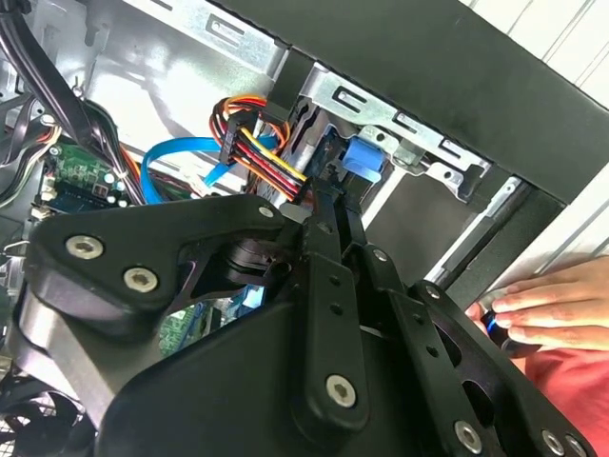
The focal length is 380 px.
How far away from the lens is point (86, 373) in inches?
2.58

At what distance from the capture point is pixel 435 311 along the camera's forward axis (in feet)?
0.368

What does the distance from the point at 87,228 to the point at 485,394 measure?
0.329 ft

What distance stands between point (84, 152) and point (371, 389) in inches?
11.70

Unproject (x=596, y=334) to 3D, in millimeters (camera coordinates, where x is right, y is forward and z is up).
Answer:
(277, 352, -102)

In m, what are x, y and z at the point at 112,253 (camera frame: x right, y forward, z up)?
(-0.036, 0.071, -0.005)

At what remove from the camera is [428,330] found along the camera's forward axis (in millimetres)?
90

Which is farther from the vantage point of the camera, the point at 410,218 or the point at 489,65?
the point at 410,218

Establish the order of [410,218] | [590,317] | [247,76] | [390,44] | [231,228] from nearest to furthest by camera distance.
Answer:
1. [231,228]
2. [390,44]
3. [410,218]
4. [247,76]
5. [590,317]

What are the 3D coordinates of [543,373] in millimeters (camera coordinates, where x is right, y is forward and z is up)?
(382, 591, -233)

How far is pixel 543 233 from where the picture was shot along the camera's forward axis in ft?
1.262

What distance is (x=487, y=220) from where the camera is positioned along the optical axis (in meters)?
0.165

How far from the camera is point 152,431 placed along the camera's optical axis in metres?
0.052

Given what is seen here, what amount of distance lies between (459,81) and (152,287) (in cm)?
11.7

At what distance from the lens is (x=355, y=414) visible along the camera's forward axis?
0.061 meters

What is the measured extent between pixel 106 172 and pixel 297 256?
9.95 inches

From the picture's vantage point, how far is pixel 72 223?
72 millimetres

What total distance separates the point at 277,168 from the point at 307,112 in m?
0.059

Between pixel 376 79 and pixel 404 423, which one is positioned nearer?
pixel 404 423

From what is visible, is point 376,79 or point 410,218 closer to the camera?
point 376,79

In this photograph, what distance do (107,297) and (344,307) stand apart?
0.047m

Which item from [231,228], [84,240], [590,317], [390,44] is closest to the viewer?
[84,240]

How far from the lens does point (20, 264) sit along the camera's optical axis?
0.315m
